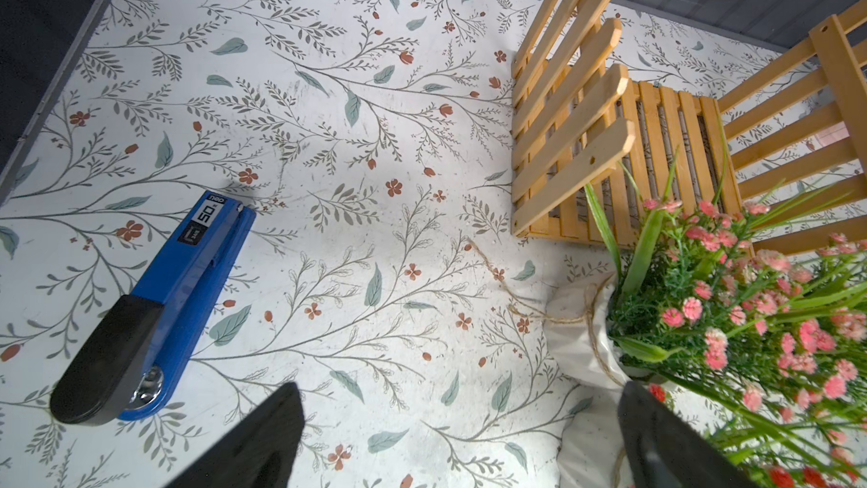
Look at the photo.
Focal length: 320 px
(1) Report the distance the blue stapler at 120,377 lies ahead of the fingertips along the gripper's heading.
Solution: Roughly 2.5 inches.
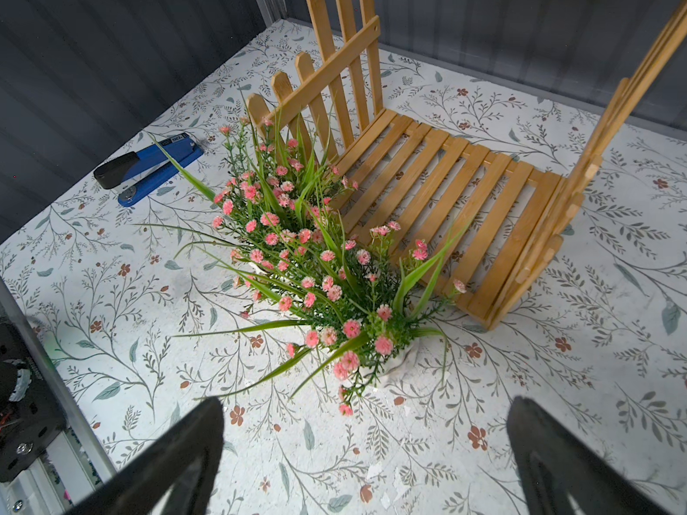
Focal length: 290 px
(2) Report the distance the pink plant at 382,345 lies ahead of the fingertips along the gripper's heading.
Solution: Roughly 2.4 inches.
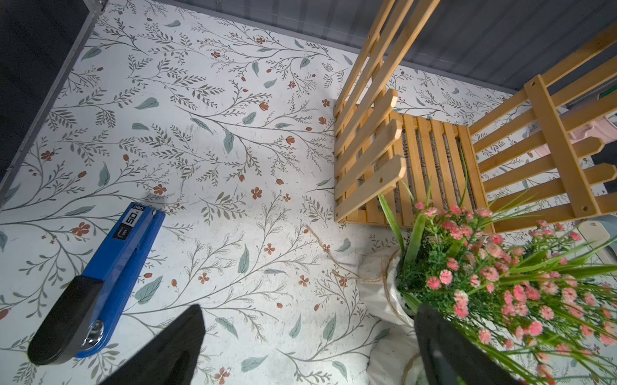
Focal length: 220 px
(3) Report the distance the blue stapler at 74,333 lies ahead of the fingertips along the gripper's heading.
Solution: Roughly 2.1 inches.
